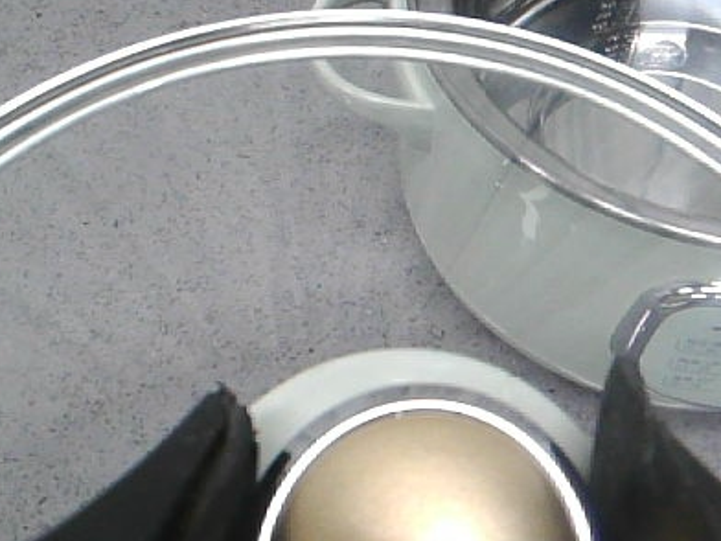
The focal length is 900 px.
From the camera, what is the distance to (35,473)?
37.6cm

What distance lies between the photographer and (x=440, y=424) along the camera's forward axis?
0.351 feet

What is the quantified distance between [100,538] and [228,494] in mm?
23

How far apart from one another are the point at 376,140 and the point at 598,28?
122 mm

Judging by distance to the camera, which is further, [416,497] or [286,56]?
[286,56]

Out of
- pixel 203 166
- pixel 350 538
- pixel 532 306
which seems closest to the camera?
pixel 350 538

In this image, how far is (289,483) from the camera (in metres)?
0.105

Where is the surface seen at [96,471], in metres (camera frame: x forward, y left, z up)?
(0.374, 0.105, -0.080)

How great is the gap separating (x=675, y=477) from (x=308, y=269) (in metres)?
0.327

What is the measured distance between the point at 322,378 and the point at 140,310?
300 millimetres

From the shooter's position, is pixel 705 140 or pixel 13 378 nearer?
pixel 705 140

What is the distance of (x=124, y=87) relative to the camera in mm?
166

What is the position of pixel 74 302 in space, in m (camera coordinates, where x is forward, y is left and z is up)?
(0.416, 0.126, -0.014)

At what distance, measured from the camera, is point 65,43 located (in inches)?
19.77

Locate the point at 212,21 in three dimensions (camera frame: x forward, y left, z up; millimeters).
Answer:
(505, 80, 137)

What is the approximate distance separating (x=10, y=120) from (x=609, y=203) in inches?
6.54

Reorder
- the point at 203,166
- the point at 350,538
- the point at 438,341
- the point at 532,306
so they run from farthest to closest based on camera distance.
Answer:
1. the point at 203,166
2. the point at 438,341
3. the point at 532,306
4. the point at 350,538

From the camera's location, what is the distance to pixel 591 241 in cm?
27.6

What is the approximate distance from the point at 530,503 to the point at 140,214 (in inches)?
14.28

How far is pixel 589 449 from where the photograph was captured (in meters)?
0.121

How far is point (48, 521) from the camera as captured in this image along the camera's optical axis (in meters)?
0.365

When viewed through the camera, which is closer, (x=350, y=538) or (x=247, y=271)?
(x=350, y=538)

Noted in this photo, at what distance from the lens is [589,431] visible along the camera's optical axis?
0.357 meters
